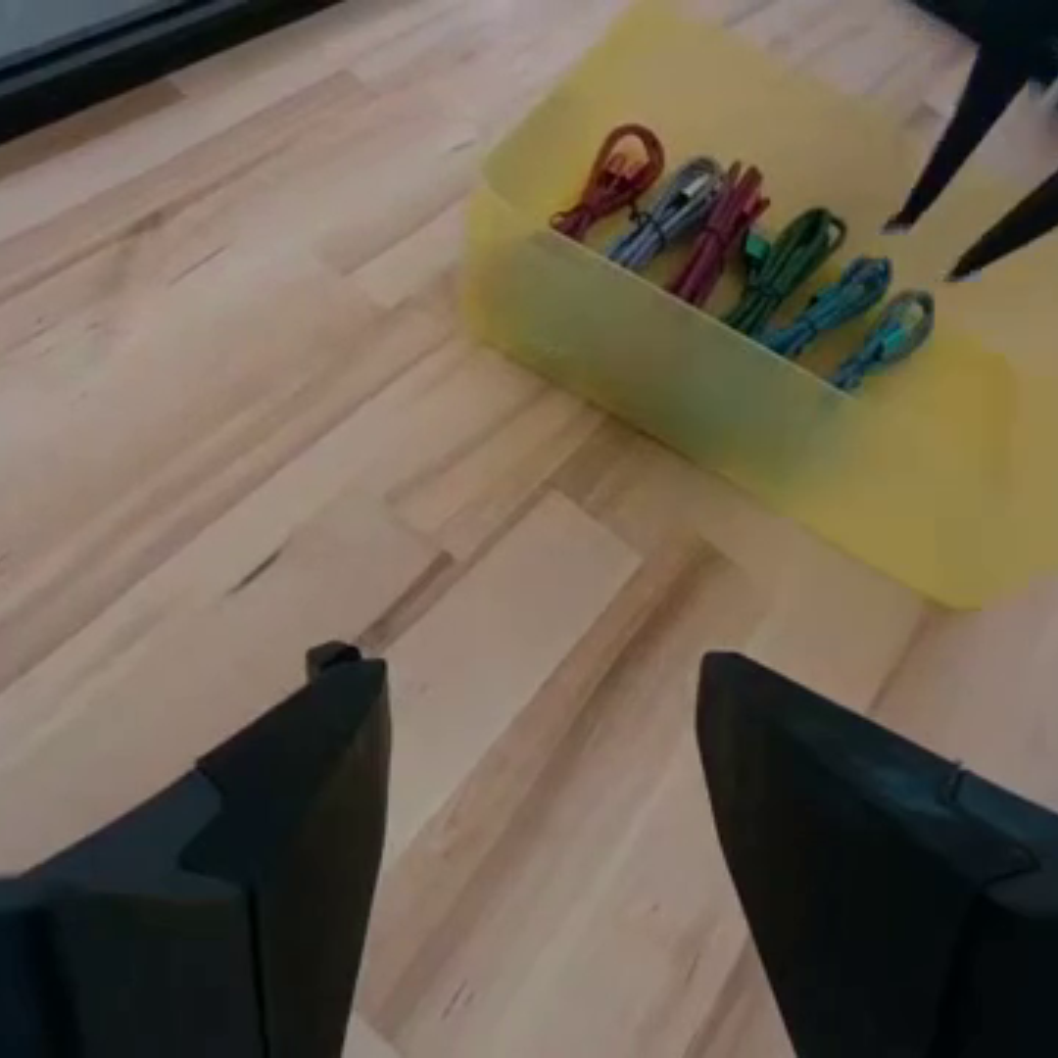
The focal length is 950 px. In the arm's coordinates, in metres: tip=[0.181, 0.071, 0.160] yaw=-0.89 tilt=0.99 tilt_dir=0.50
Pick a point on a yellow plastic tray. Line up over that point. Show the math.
Yellow plastic tray: at (965, 518)
Where the gripper would land: (340, 990)
Gap right in the image ≈ 0.193 m
Gap up in the image ≈ 0.145 m
Image right, in the arm's axes = (cos(yaw), sin(yaw)) = (cos(-0.89), sin(-0.89)) = (0.629, -0.777)
Image up, in the arm's axes = (-sin(yaw), cos(yaw)) = (0.777, 0.629)
Move = gap right × image right + gap up × image up = 0.193 × (0.629, -0.777) + 0.145 × (0.777, 0.629) = (0.234, -0.059) m
Target = tip + move = (0.181, 0.071) + (0.234, -0.059) = (0.415, 0.012) m
Distance to move = √(0.234² + (-0.059)²) = 0.241 m
Lined up before moving (within 0.02 m)? 0.241 ≥ 0.02, so no
